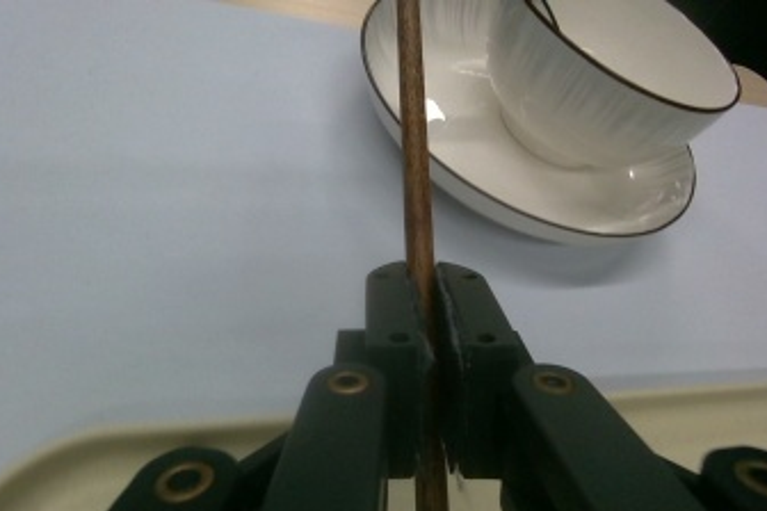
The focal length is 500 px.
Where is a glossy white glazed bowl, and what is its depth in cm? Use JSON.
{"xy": [615, 83], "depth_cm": 18.5}
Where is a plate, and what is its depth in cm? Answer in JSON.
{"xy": [587, 206], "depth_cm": 24.3}
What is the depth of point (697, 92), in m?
0.230
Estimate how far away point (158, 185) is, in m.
0.185
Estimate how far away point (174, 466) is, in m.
0.054
